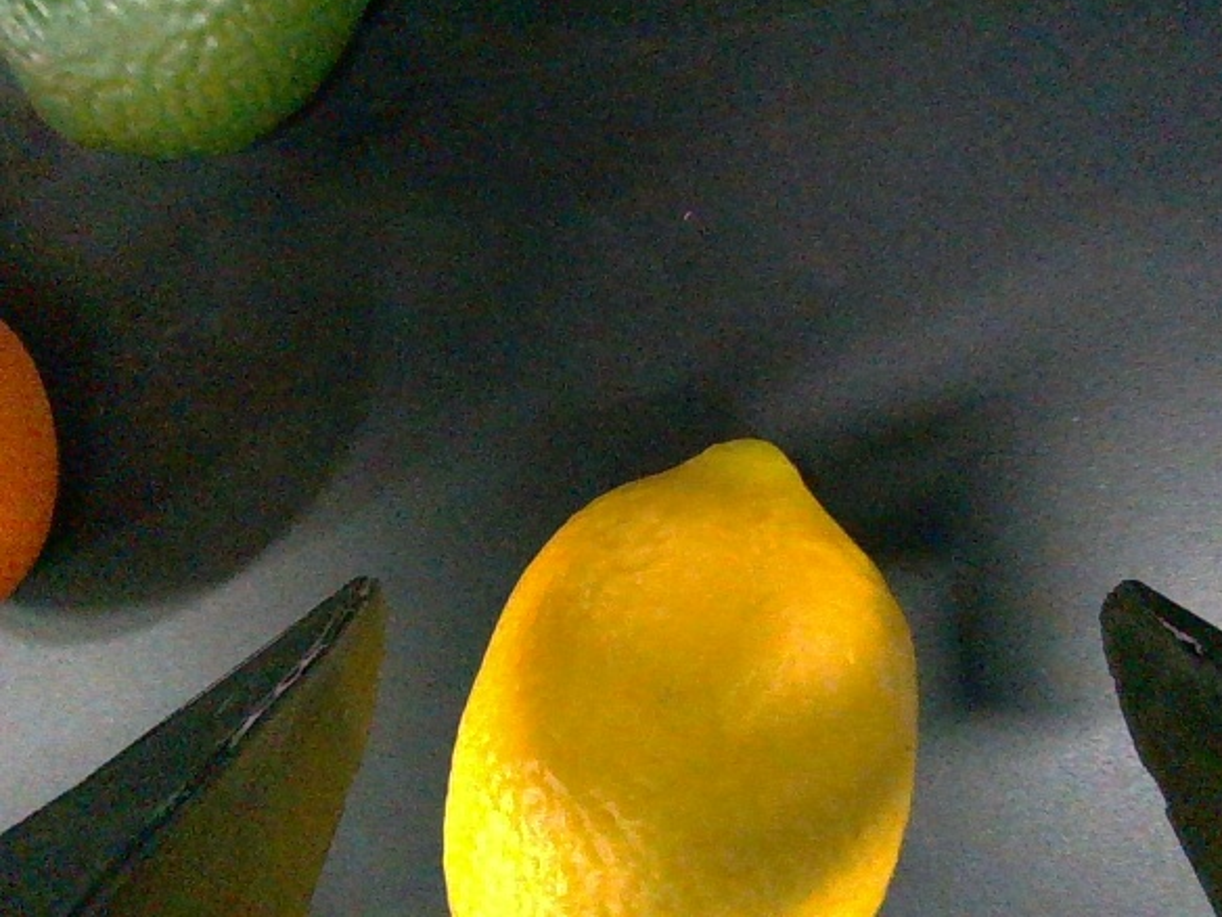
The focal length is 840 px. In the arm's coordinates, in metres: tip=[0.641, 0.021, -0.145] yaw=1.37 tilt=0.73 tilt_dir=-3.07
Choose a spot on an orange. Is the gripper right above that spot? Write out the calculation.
Orange: pixel (15, 459)
Spot straight below the gripper: (735, 611)
Error right in the image ≈ -0.149 m
Error up in the image ≈ 0.025 m
Image right, in the arm's axes = (cos(yaw), sin(yaw)) = (cos(1.37), sin(1.37)) = (0.199, 0.980)
Image up, in the arm's axes = (-sin(yaw), cos(yaw)) = (-0.980, 0.199)
Move = error right · image right + error up · image up = -0.149 · (0.199, 0.980) + 0.025 · (-0.980, 0.199) = (-0.054, -0.141) m
Target = tip + move = (0.641, 0.021) + (-0.054, -0.141) = (0.587, -0.120) m
Length of the move = √((-0.054)² + (-0.141)²) = 0.151 m
Lined up (within 0.02 m)? 0.151 ≥ 0.02, so no
